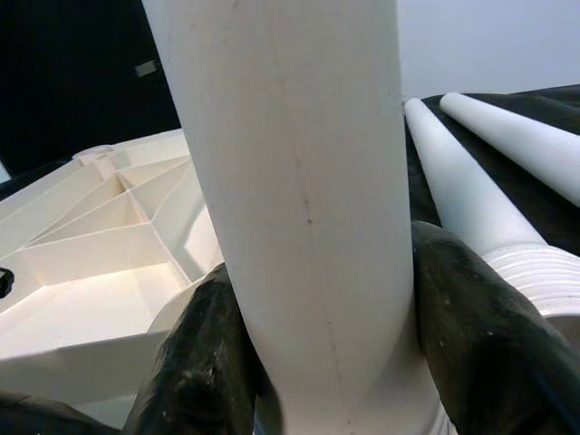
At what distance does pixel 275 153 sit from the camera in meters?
0.054

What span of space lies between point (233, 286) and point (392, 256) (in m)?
0.029

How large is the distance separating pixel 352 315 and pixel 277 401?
1.02 inches

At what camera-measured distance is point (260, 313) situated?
2.56 inches

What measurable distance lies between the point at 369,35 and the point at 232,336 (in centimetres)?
5.2

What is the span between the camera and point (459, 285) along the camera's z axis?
0.061 meters

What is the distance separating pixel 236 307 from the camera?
0.067m

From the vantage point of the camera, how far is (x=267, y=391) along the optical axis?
0.239 ft

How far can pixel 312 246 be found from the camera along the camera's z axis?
0.189ft

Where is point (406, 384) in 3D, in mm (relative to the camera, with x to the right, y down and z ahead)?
(23, 34, 72)

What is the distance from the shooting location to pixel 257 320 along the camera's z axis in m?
0.066

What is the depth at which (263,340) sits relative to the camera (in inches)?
2.65

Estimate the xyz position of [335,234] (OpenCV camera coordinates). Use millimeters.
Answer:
(7, 3, 57)

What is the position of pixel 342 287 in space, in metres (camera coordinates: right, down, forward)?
(0.009, 0.012, 0.060)

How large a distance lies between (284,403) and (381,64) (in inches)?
2.53

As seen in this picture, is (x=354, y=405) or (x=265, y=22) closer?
(x=265, y=22)

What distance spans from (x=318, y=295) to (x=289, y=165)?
2.2 cm

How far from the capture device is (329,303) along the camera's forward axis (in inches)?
2.39

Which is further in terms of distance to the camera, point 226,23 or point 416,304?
point 416,304

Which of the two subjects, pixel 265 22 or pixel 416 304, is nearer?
pixel 265 22
